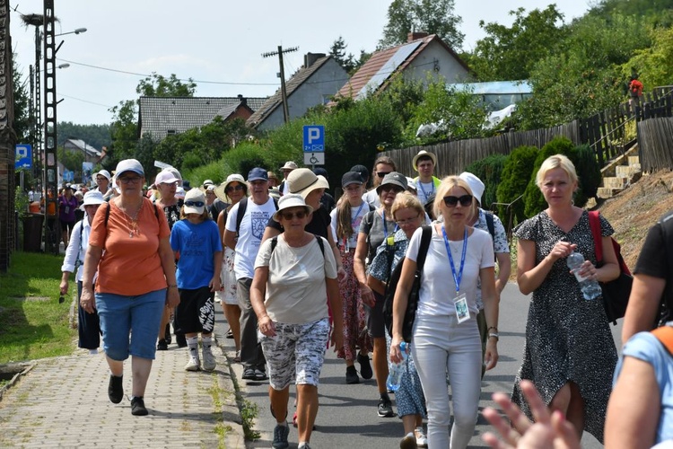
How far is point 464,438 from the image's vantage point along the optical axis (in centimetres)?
614

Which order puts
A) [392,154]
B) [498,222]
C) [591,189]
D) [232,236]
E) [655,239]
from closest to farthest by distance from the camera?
[655,239], [498,222], [232,236], [591,189], [392,154]

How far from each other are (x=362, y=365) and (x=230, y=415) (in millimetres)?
2342

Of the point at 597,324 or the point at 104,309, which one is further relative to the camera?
the point at 104,309

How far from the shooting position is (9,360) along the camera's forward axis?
1222 centimetres

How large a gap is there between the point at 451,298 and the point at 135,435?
2.51 metres

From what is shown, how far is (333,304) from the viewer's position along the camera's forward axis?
7492 millimetres

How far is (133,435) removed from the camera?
7414mm

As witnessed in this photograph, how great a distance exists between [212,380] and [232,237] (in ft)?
4.66

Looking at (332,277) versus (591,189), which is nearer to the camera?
(332,277)

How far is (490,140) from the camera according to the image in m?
29.0

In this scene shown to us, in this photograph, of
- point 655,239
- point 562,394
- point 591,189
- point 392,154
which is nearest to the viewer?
point 655,239

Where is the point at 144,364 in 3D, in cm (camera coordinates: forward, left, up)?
(826, 140, -101)

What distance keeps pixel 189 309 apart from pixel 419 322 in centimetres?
487

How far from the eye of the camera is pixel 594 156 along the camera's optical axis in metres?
23.0

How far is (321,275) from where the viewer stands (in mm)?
7406

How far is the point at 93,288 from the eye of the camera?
28.0 feet

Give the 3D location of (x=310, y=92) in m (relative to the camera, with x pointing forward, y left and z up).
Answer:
(73.38, 1.71, 8.55)

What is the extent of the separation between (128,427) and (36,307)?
1031 centimetres

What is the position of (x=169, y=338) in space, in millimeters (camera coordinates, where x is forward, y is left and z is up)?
(12562, 1851, -1255)

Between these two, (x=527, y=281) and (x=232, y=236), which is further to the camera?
(x=232, y=236)

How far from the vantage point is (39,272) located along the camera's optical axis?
24.3m

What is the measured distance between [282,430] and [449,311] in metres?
1.85
